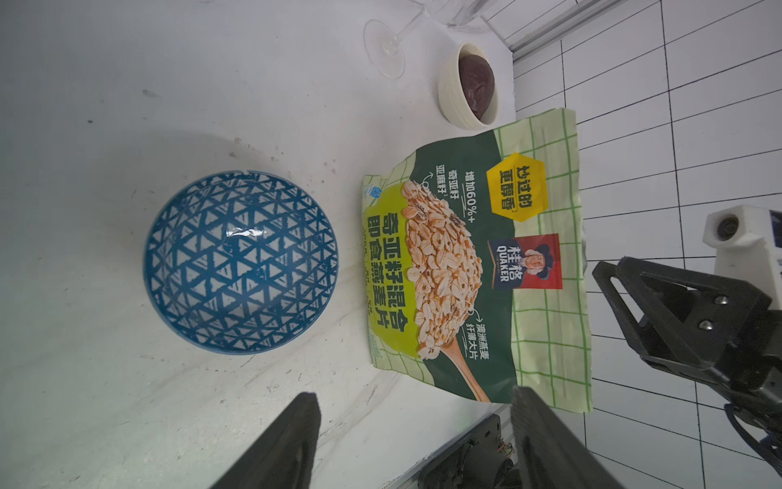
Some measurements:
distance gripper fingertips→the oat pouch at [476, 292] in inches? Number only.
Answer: 5.8
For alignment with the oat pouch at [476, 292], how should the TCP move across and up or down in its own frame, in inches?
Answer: right 2.5 and down 1.9
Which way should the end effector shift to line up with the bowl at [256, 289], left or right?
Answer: left
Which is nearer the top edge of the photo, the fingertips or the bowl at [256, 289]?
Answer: the bowl at [256, 289]
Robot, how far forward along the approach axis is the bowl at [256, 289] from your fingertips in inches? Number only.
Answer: 3.8
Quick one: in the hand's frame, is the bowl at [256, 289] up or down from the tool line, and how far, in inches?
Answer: down 1.0
